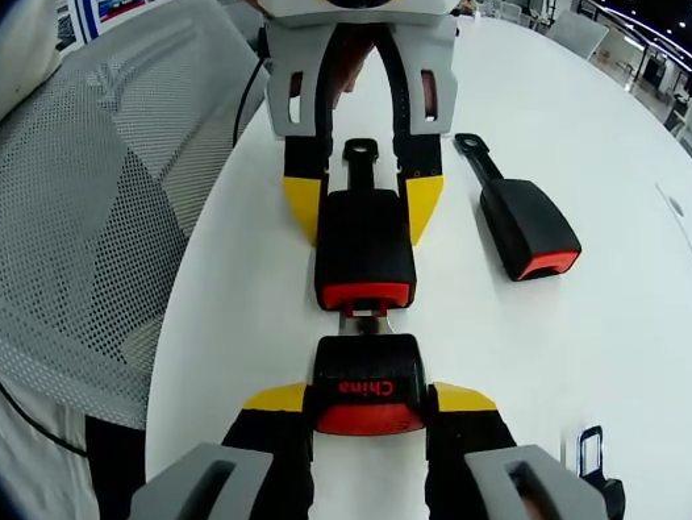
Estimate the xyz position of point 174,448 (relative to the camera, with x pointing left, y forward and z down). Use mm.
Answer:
(99, 109, 105)

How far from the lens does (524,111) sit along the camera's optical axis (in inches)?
11.48

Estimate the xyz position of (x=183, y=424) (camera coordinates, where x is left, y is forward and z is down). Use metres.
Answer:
(0.093, 0.118, 0.092)

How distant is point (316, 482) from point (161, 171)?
267mm

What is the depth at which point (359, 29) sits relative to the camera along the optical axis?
0.114 metres

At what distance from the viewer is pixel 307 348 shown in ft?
0.471

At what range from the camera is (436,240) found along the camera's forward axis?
178mm

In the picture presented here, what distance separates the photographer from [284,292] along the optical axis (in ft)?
0.533

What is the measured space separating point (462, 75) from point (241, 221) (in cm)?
40.6

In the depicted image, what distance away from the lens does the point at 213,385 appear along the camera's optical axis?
0.132m

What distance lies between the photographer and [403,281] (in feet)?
0.430

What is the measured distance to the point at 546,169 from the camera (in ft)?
0.731

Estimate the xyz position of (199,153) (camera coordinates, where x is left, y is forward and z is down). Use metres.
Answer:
(0.152, 0.247, -0.111)

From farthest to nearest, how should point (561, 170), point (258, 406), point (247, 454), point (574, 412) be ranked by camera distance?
point (561, 170) → point (574, 412) → point (258, 406) → point (247, 454)

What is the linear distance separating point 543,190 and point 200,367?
302 millimetres

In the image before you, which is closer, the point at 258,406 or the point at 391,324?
the point at 258,406

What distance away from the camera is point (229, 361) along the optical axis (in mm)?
140

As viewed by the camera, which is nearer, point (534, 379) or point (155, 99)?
point (534, 379)

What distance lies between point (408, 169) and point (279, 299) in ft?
0.341

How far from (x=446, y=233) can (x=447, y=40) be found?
12.4 centimetres

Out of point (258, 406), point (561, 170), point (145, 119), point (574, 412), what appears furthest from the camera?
point (561, 170)

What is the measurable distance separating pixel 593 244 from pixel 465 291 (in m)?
0.147

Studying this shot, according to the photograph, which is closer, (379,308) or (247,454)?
(247,454)
